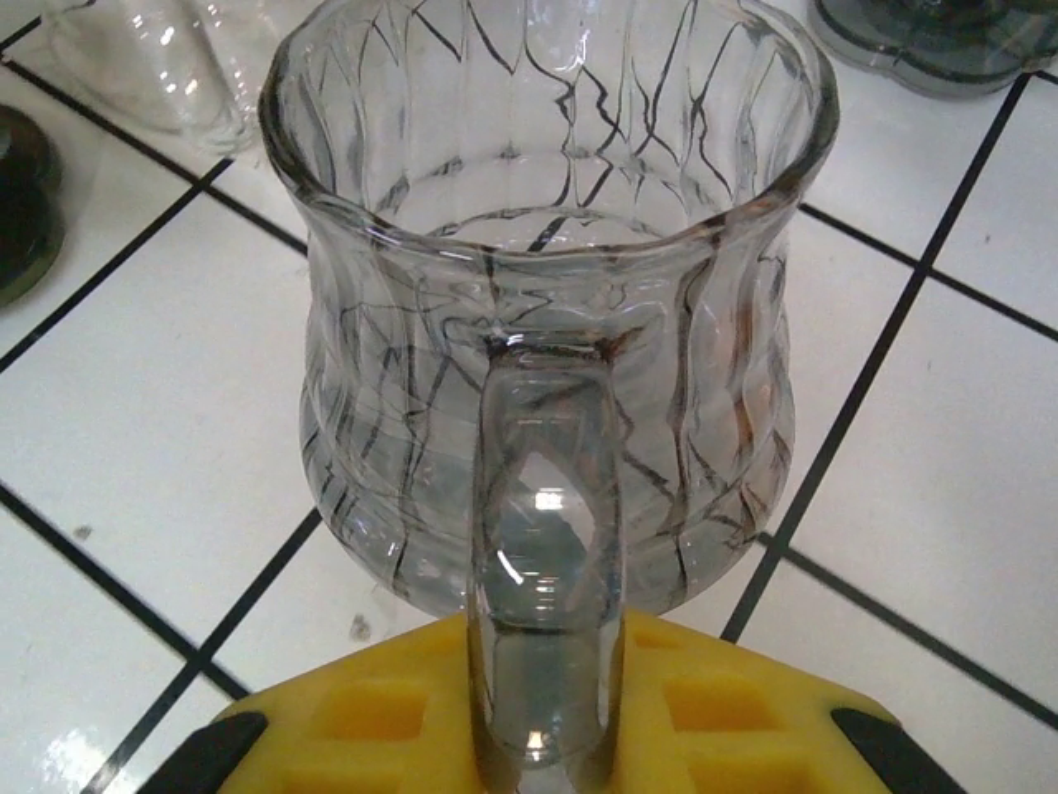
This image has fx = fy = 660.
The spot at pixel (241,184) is 0 cm above the work surface.
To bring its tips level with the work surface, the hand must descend 6 cm.
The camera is 16 cm above the work surface.
